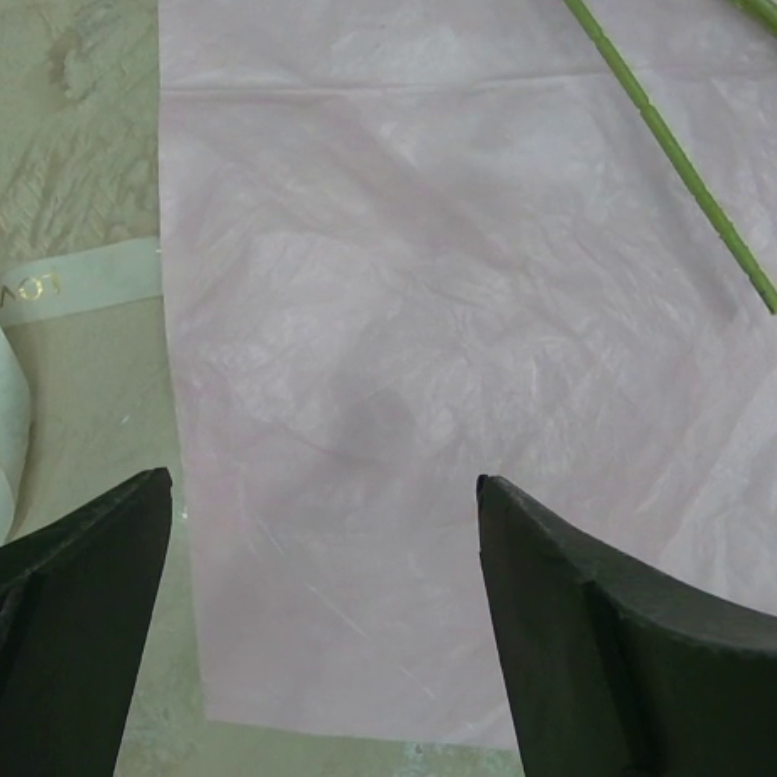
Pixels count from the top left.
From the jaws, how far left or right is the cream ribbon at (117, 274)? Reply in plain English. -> The sideways correction needed to align the end effector with the cream ribbon at (117, 274) is 93 millimetres to the left.
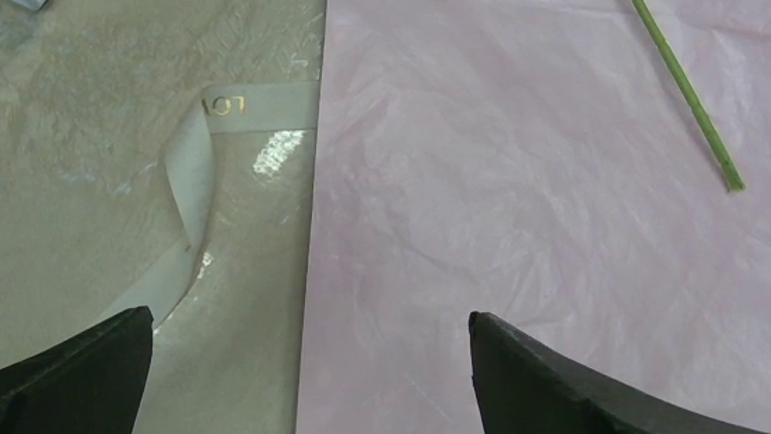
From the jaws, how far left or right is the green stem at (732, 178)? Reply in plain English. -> The sideways correction needed to align the end effector with the green stem at (732, 178) is 228 millimetres to the right.
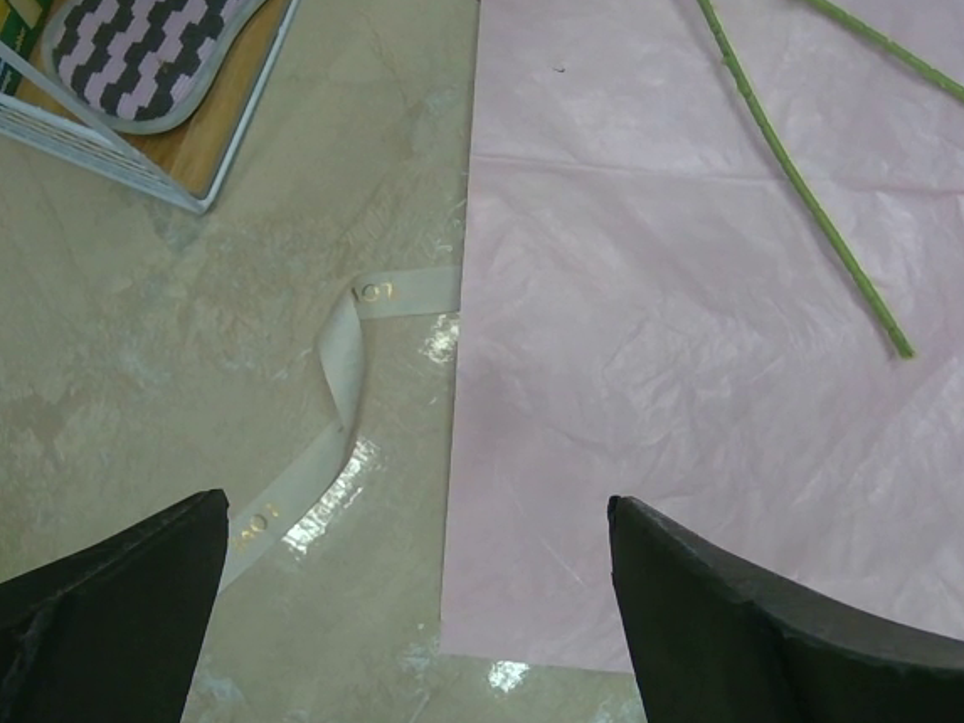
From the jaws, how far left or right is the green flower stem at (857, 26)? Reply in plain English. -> The sideways correction needed to align the end effector with the green flower stem at (857, 26) is 228 millimetres to the right.
